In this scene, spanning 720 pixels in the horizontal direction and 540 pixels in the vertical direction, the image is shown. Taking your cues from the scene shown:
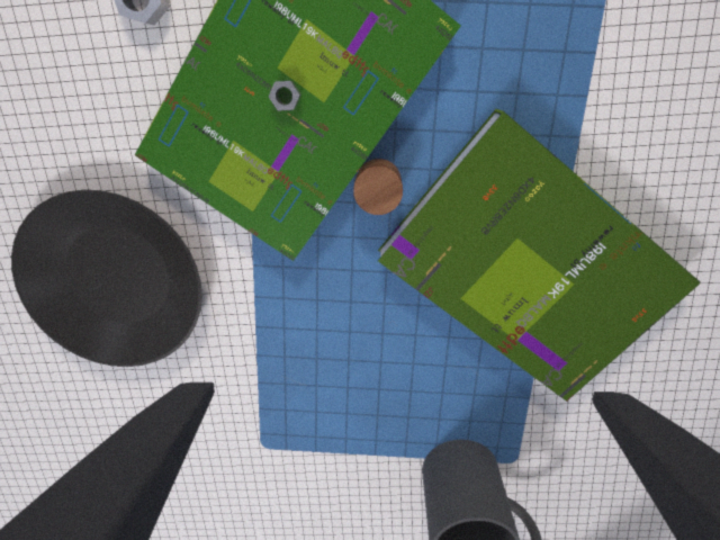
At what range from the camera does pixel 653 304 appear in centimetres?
41.1

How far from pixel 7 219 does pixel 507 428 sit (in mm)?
494

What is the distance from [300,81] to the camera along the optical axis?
362 millimetres

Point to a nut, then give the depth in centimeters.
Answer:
(276, 98), 35.8 centimeters

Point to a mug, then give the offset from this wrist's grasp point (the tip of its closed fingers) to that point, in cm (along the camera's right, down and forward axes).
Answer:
(469, 495), offset (8.3, 16.2, 30.5)

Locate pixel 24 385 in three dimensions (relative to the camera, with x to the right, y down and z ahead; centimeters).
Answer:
(-33.2, 11.4, 50.0)

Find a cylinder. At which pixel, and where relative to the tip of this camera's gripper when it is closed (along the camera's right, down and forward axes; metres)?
(378, 187), offset (0.003, -0.093, 0.248)

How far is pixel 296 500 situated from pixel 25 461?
0.290 m

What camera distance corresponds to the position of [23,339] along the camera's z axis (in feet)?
1.579

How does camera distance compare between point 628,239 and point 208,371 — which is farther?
point 208,371

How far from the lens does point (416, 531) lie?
549 mm

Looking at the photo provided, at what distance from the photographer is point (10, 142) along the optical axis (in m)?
0.414

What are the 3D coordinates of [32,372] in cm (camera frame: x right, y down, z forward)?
(-32.0, 10.1, 49.5)

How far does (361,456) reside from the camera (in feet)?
1.689

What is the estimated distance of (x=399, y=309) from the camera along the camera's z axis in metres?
0.452

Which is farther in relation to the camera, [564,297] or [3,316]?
[3,316]

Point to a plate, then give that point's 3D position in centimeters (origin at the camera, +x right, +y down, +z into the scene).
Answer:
[106,278], at (-22.5, 0.8, 45.0)

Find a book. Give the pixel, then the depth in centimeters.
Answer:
(304, 144), 37.7 centimeters

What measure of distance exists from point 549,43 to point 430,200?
14.2 cm

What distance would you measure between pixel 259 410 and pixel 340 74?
0.321 metres

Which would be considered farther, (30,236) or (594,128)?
(30,236)

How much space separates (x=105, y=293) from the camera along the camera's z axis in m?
0.455
